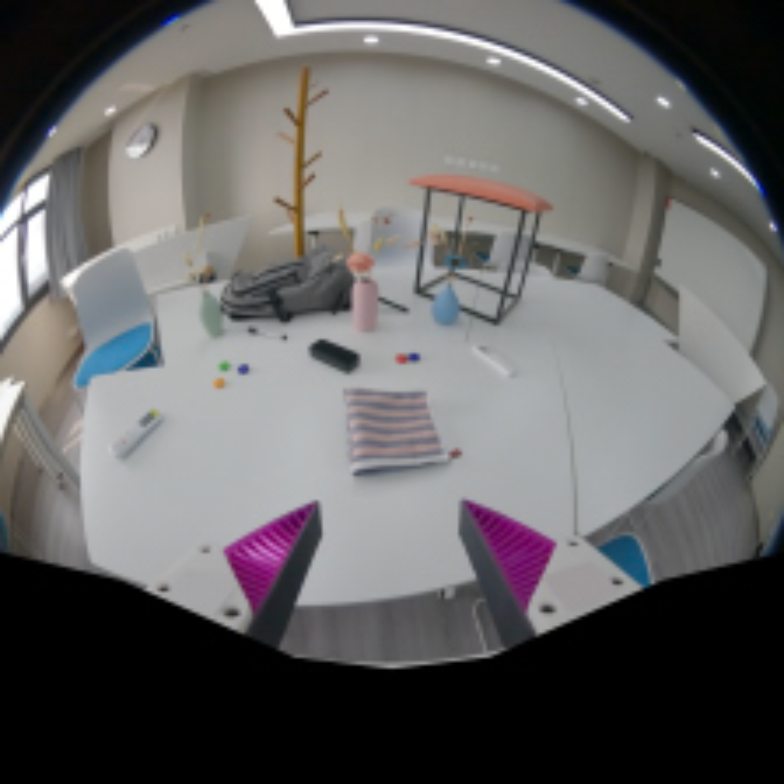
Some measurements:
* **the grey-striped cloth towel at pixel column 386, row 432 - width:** 167 mm
